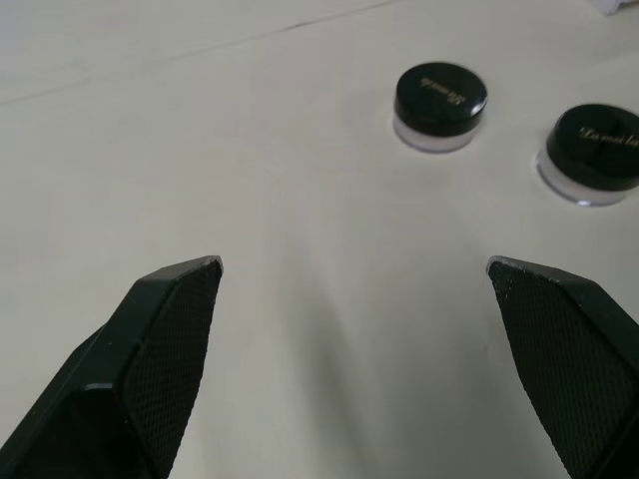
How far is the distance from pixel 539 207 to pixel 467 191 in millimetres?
38

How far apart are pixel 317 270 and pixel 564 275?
131 millimetres

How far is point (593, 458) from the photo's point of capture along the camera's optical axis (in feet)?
0.21

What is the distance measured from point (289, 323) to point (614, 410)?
5.53 inches

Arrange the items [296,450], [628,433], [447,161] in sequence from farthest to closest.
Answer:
1. [447,161]
2. [296,450]
3. [628,433]

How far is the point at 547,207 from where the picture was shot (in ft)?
0.68

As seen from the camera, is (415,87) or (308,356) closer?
(308,356)

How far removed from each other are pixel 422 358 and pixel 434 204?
0.09 metres

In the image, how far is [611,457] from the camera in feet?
0.20

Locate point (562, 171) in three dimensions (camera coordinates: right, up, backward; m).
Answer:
(0.127, 0.034, -0.203)

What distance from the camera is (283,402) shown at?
16.6 centimetres

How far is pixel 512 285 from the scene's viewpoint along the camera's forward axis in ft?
0.29

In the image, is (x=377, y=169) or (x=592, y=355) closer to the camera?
(x=592, y=355)

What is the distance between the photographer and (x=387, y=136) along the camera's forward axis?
24.3 cm

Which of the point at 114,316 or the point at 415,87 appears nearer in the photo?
the point at 114,316

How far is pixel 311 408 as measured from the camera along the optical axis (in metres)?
0.17

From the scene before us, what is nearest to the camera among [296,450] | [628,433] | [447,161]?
[628,433]

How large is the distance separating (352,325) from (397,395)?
36 mm

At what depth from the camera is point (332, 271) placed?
7.79 inches

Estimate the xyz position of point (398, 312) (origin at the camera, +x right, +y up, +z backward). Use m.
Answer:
(0.037, -0.035, -0.182)

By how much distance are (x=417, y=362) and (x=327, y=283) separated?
0.183 feet

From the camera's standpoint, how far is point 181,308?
0.243 feet

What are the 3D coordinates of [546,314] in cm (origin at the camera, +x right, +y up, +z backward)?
(4.5, -1.5, -7.6)
